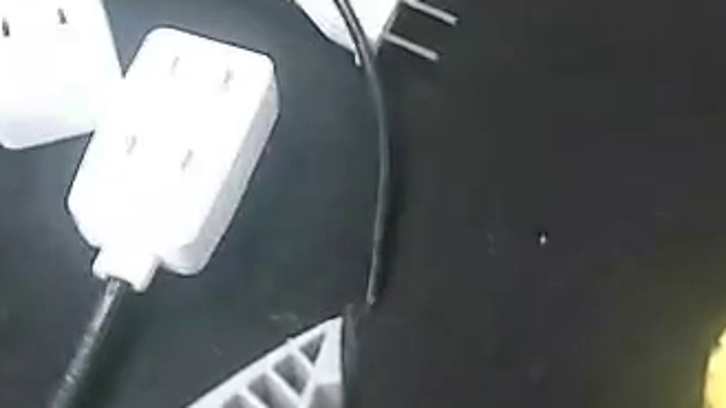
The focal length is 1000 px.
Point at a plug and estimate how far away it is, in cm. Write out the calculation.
Location: (177, 144)
Opposite edges: (117, 277), (223, 44)
Apparent size = √((223 - 117)² + (277 - 44)²) = 256 px
Physical size ≈ 5.5 cm
Distance = focal length × physical size / apparent size = 1000 × 5.5 / 256 = 21.5 cm
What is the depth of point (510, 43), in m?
0.252
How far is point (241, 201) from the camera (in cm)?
22.4
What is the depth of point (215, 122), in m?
0.210
